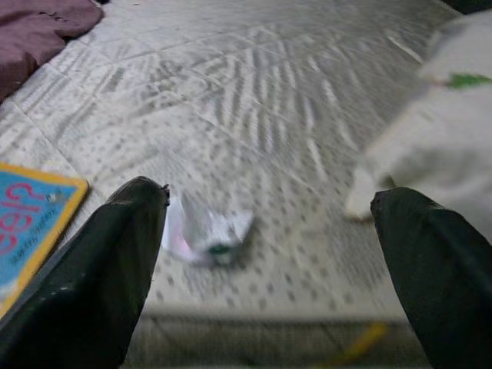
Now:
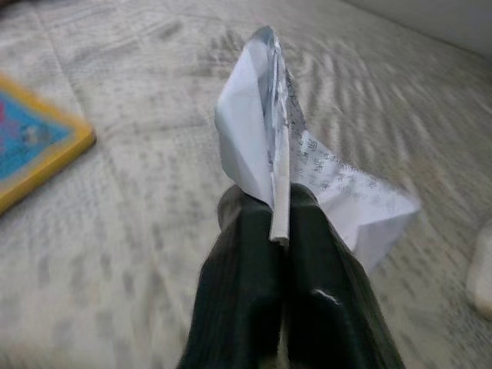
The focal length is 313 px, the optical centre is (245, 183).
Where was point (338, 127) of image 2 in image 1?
[257, 119]
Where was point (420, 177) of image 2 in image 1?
[323, 136]
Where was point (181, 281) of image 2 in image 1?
[161, 254]
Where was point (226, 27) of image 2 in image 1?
[160, 57]
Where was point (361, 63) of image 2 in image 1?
[280, 45]
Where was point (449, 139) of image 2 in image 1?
[354, 93]
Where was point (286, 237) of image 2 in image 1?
moved
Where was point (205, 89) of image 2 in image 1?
[153, 124]
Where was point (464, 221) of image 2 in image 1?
[353, 161]
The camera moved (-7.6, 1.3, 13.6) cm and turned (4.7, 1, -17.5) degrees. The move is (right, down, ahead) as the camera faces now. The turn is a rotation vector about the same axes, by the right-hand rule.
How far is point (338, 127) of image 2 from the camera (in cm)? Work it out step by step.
In image 1: (257, 119)
Lens distortion: small
With the camera's turn undone = (257, 119) rotated by (-4.7, -1, 17.5) degrees = (266, 151)
Shift in x = 266 - 338 = -72 px
Pixels from centre = 266 - 245 = 21 px
Depth = (focal length * move right - pixels from centre * move ahead) / shift = (313 * (-7.6) - 21 * 13.6) / (-72) = (-2378.8 - 285.6) / (-72) = -2664.4 / (-72) = 37.0 cm
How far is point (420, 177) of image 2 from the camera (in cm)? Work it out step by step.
In image 1: (323, 136)
Lens distortion: small
With the camera's turn undone = (323, 136) rotated by (-4.7, -1, 17.5) degrees = (323, 186)
Shift in x = 323 - 420 = -97 px
Pixels from centre = 323 - 245 = 78 px
Depth = (focal length * move right - pixels from centre * move ahead) / shift = (313 * (-7.6) - 78 * 13.6) / (-97) = (-2378.8 - 1060.8) / (-97) = -3439.6 / (-97) = 35.5 cm
